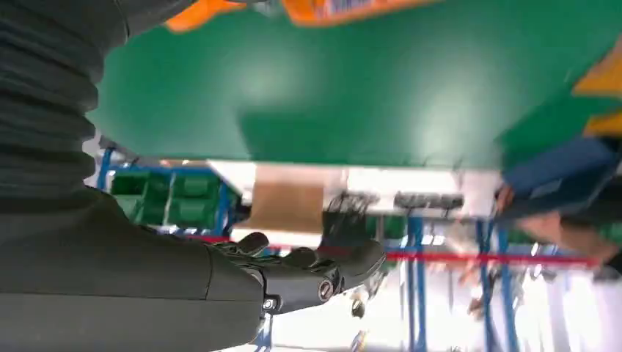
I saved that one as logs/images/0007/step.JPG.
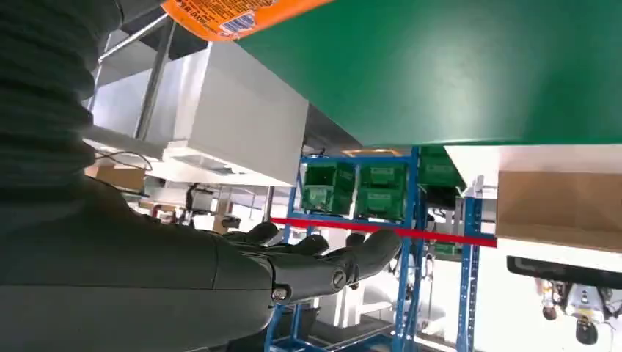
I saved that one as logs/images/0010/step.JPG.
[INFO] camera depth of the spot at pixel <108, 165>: 1.37m
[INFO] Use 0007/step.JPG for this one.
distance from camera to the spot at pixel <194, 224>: 2.56m
